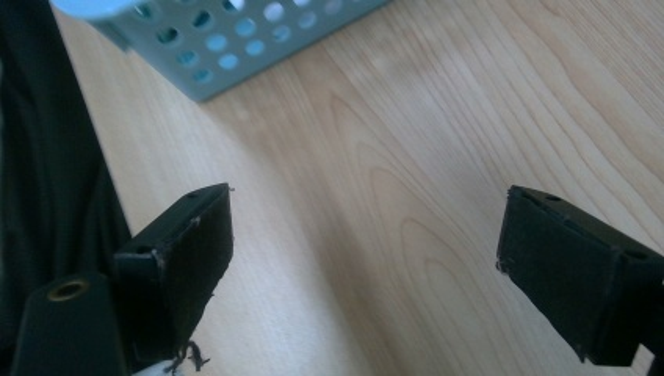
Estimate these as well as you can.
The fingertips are 5 cm off the table.
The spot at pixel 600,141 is 0 cm above the table.
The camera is 17 cm above the table.
